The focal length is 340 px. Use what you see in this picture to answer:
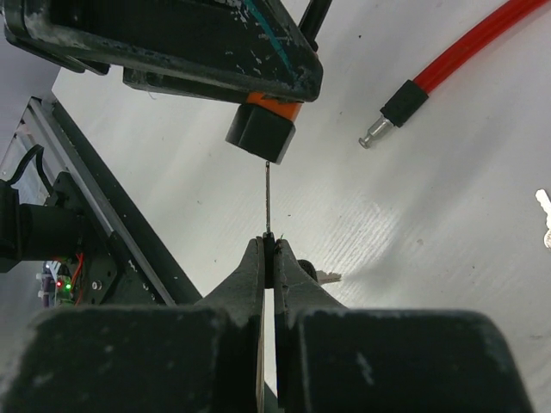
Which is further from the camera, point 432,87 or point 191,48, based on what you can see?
point 432,87

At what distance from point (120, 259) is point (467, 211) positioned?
12.79 inches

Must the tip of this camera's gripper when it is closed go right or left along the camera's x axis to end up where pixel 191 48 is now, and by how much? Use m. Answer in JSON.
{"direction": "left", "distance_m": 0.023}

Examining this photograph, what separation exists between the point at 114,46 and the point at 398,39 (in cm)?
20.2

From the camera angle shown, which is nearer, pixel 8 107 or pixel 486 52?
pixel 486 52

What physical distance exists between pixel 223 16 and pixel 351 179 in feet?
0.506

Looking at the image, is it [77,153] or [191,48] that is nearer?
[191,48]

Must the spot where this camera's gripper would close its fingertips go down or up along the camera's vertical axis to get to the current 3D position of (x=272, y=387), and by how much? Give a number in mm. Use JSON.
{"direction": "down", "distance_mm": 26}

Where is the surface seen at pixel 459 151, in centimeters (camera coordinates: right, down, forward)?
(10.9, -3.4, 19.9)

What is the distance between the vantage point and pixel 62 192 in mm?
432

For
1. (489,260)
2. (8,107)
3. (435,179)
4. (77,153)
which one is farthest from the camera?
(8,107)

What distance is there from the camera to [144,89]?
0.156 metres

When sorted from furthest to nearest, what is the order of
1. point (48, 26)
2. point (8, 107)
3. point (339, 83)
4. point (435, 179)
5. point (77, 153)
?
point (8, 107) > point (77, 153) > point (339, 83) > point (435, 179) > point (48, 26)

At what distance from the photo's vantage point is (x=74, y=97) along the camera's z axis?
478mm

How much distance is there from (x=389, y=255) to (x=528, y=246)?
0.072 metres

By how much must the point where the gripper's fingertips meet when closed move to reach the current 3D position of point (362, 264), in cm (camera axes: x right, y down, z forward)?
(5.9, 2.1, 7.1)

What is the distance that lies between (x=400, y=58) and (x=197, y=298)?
0.815 feet

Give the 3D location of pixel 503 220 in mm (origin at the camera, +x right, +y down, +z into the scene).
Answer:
(125, 7, 182)

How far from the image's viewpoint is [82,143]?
0.459m

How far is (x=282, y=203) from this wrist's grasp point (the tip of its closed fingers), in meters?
0.114

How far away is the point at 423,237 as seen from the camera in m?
0.203

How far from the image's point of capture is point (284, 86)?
0.109 metres

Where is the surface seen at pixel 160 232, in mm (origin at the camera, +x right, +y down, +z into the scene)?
(-115, 25, 335)

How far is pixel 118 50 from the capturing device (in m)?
0.090

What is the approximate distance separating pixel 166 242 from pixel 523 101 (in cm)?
29.8

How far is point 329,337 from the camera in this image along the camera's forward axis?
3.3cm

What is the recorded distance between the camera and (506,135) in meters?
0.186
